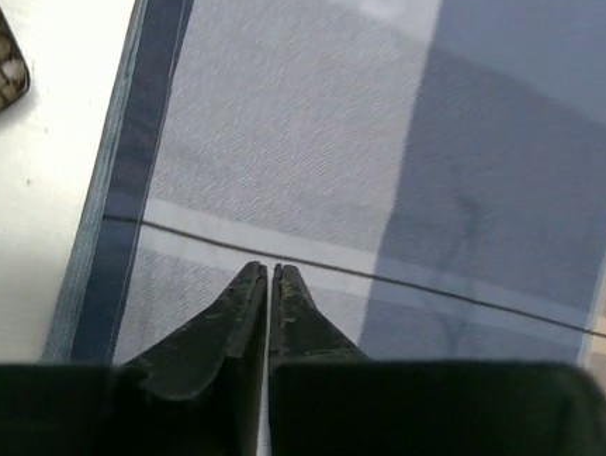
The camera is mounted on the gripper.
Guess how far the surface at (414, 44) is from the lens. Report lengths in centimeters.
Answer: 35.9
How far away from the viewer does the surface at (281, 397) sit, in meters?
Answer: 0.034
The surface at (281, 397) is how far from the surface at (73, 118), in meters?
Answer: 0.294
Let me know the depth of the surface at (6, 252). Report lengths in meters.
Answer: 0.286
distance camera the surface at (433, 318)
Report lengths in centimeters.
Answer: 38.7
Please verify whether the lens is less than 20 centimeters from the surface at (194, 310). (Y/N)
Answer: N
